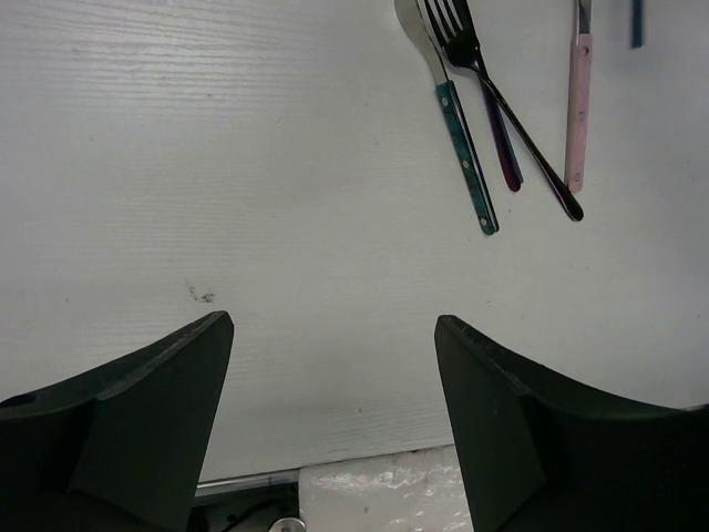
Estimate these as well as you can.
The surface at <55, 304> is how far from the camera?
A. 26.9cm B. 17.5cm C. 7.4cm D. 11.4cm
A
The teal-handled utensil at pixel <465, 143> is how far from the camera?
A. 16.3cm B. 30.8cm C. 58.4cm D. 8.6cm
B
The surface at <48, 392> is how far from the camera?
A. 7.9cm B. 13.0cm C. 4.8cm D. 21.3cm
A
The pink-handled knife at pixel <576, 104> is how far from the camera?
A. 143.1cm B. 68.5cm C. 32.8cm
C
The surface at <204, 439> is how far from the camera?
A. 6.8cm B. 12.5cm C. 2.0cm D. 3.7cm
B
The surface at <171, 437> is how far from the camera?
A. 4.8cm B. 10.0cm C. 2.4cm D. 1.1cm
B
